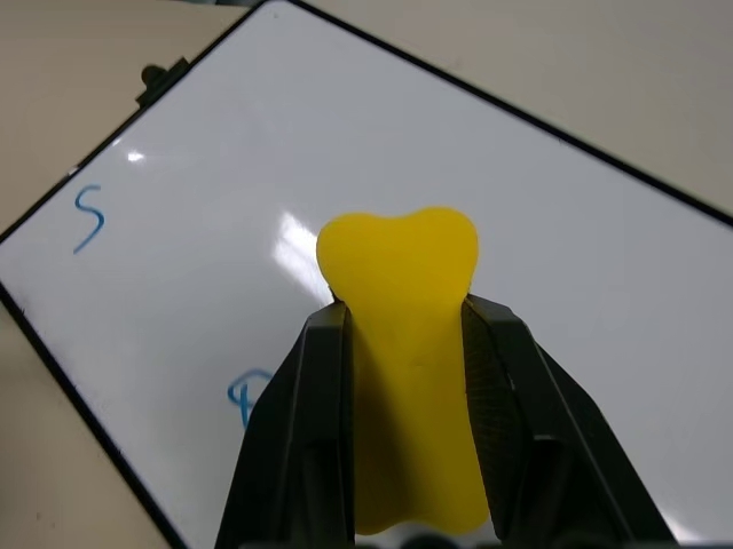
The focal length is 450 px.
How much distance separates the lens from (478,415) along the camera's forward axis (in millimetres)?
83

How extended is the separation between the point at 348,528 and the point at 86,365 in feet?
0.478

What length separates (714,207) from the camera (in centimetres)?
15.8

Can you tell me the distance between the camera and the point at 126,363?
16.9 cm

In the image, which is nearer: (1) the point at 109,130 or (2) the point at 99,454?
(2) the point at 99,454

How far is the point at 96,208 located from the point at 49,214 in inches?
0.95

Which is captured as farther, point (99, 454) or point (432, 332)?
point (99, 454)

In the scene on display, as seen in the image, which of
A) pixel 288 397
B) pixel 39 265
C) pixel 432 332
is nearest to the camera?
pixel 288 397

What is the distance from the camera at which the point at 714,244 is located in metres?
0.153

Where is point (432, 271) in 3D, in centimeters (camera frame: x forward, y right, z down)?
(9.7, 1.5, -0.1)

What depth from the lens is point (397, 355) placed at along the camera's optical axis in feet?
0.308

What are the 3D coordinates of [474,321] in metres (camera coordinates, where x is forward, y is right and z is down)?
(0.086, 0.022, 0.009)

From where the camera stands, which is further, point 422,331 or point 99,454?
point 99,454

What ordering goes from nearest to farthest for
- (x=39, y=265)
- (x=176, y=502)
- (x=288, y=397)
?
1. (x=288, y=397)
2. (x=176, y=502)
3. (x=39, y=265)

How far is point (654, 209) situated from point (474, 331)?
0.383ft

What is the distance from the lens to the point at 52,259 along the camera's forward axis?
19.2cm

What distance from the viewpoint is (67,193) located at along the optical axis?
206mm

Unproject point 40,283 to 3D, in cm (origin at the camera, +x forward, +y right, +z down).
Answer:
(18.8, -13.5, 0.4)

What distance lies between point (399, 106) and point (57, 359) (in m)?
0.172

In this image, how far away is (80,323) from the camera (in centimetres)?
17.8

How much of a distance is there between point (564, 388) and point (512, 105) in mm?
151

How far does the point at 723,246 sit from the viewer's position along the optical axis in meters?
0.152

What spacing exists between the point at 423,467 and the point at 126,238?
6.29 inches
